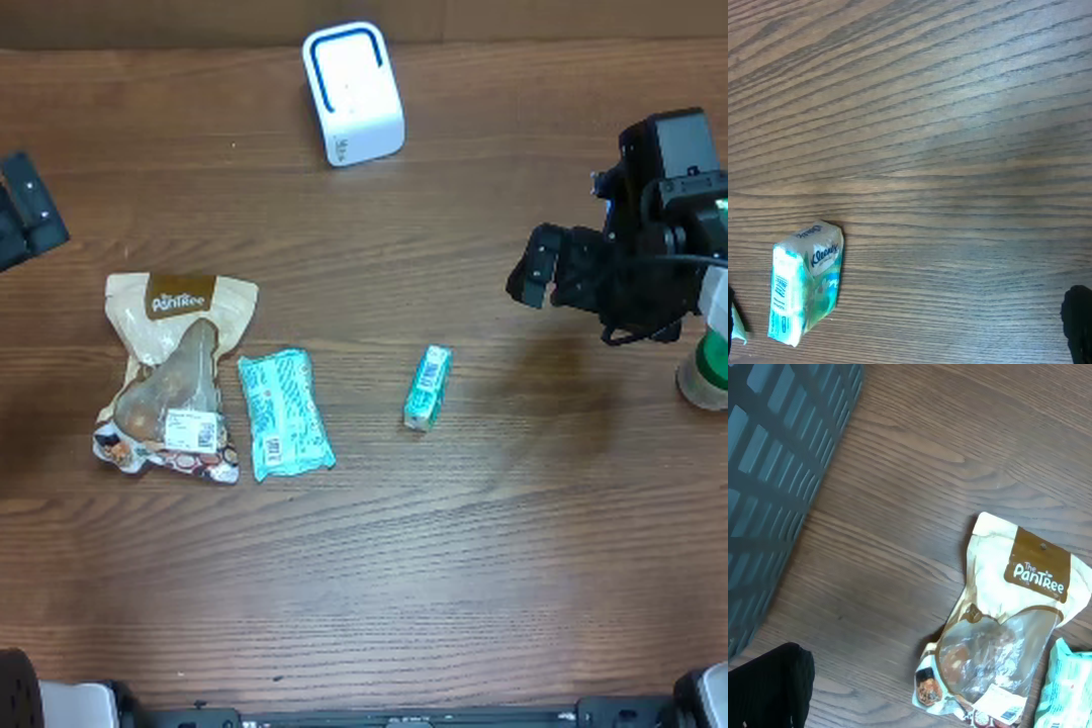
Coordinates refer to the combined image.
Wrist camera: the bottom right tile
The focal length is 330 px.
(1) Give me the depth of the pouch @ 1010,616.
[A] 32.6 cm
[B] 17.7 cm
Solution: A
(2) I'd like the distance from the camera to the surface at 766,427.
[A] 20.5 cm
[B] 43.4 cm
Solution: A
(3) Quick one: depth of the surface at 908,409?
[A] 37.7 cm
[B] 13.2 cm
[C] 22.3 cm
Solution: A
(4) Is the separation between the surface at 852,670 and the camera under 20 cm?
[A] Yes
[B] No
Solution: B
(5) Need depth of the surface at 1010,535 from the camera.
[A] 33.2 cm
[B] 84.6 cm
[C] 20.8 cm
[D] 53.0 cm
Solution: A
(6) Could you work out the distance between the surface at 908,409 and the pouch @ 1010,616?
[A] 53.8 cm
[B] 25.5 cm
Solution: B
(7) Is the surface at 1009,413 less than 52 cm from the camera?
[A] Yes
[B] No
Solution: A
